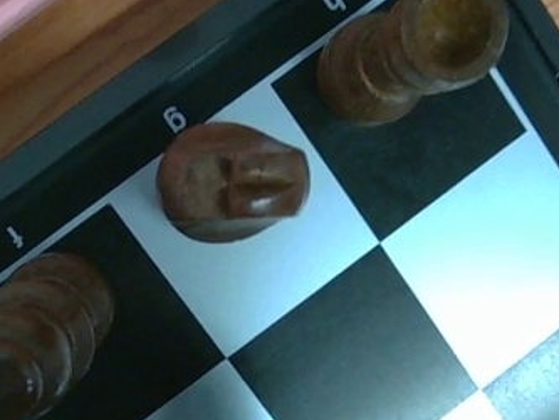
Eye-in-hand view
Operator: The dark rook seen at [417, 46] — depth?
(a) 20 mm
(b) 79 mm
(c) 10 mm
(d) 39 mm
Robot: b
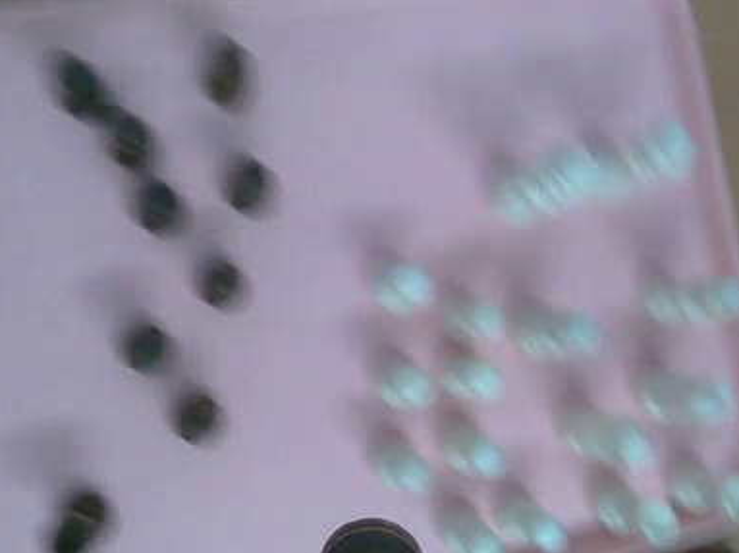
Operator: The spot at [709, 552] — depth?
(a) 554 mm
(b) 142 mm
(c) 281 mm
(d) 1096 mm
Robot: c
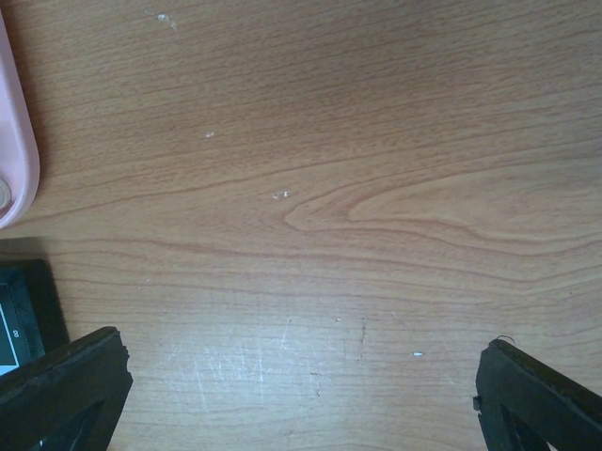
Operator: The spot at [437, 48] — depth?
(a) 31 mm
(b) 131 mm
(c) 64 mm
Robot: b
